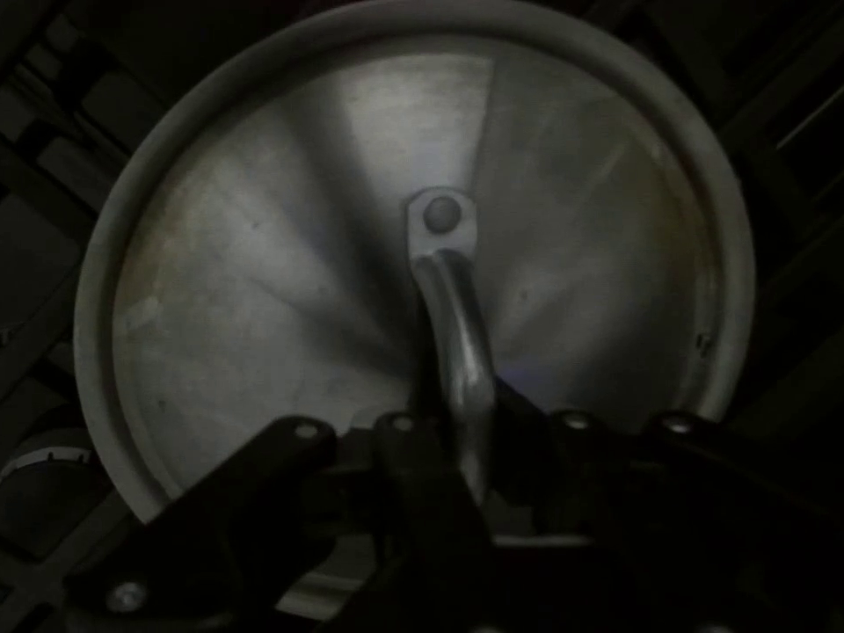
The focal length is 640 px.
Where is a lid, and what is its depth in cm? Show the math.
Pixel: (485, 99)
Endpoints: (78, 293), (732, 174)
Apparent size = √((732 − 78)² + (293 − 174)²) = 665 px
Actual size ≈ 17.3 cm
Distance from the camera = focal length × actual size ÷ apparent size = 640 × 17.3 ÷ 665 = 16.6 cm
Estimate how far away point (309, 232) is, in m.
0.171
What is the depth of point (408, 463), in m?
0.107
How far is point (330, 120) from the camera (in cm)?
16.2
